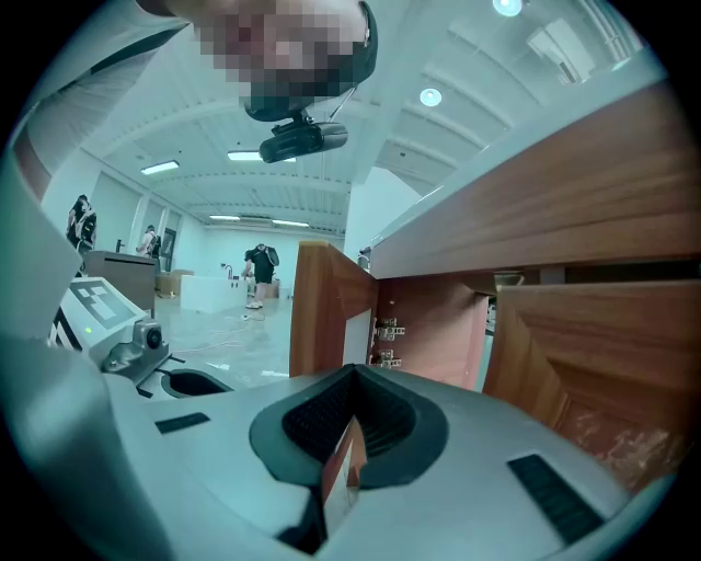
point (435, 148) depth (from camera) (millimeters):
5323
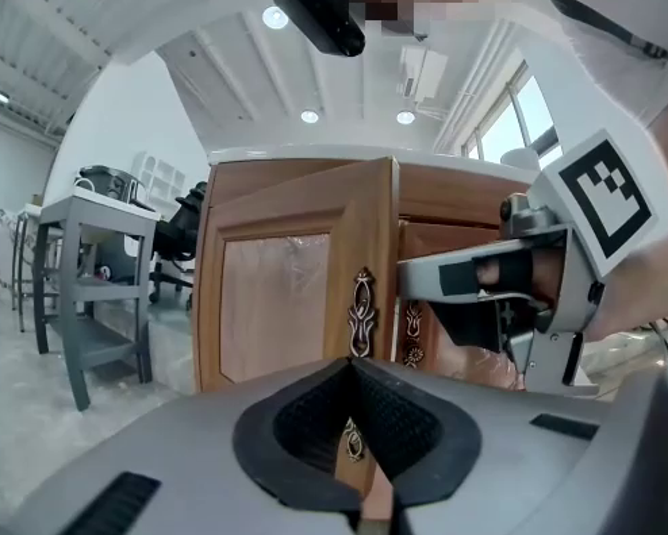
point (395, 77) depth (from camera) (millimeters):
4516
